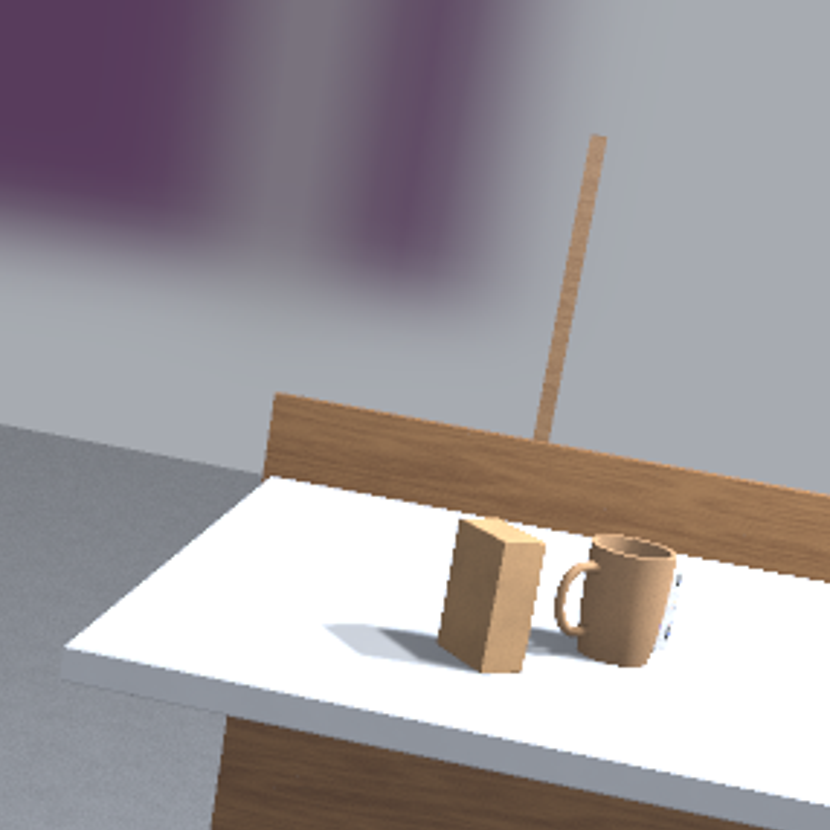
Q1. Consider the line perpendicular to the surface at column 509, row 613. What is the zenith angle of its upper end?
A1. 89°

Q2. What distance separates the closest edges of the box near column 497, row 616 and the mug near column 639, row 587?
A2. 45 millimetres

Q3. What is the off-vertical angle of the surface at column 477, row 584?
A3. 0°

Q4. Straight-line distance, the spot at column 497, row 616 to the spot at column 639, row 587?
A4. 146 millimetres

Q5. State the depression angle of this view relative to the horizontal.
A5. 9°

